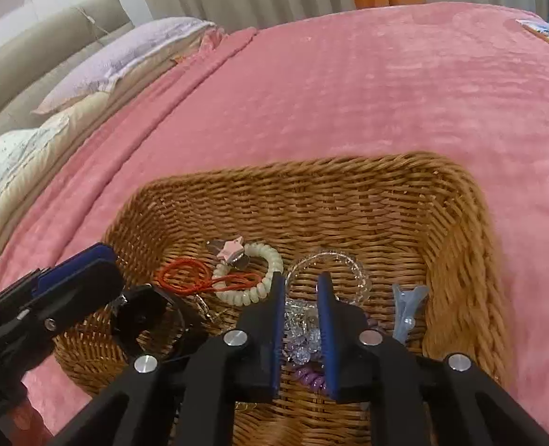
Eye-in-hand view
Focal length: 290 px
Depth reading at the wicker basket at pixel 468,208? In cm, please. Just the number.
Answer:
12.5
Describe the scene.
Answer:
A brown basket holding a few small items, including a cream coiled ring, a thin red band and a grey-blue object, sits on a pink cover. Black gripper parts reach in from the bottom and left edges. Pillows are visible in the upper left.
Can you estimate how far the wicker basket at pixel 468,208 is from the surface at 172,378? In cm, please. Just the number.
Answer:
14.9
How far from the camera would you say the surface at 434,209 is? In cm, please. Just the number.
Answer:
15.5
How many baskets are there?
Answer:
One
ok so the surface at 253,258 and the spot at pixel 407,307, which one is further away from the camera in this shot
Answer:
surface at 253,258
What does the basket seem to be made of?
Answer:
Woven wicker
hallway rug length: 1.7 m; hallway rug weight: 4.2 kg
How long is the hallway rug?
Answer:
1.7 m
